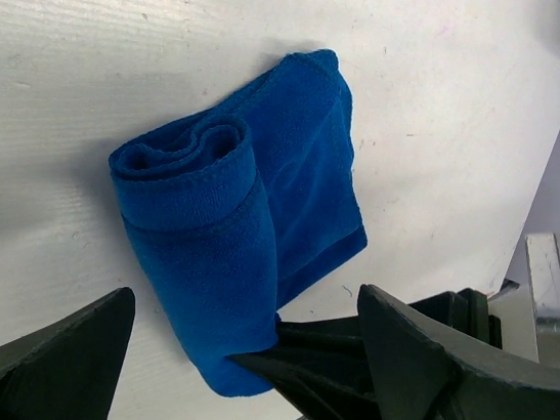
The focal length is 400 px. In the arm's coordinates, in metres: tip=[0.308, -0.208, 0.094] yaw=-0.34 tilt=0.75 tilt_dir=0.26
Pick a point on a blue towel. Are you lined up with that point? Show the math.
Blue towel: at (240, 211)
Spot straight below the gripper: (204, 256)
Error right in the image ≈ 0.017 m
Error up in the image ≈ 0.019 m
Image right, in the arm's axes = (cos(yaw), sin(yaw)) = (cos(-0.34), sin(-0.34)) = (0.943, -0.333)
Image up, in the arm's axes = (-sin(yaw), cos(yaw)) = (0.333, 0.943)
Move = error right · image right + error up · image up = 0.017 · (0.943, -0.333) + 0.019 · (0.333, 0.943) = (0.022, 0.012) m
Goal = tip + move = (0.308, -0.208) + (0.022, 0.012) = (0.330, -0.196) m
Distance to move = √(0.022² + 0.012²) = 0.025 m
Lined up (within 0.02 m)? 0.025 ≥ 0.02, so no
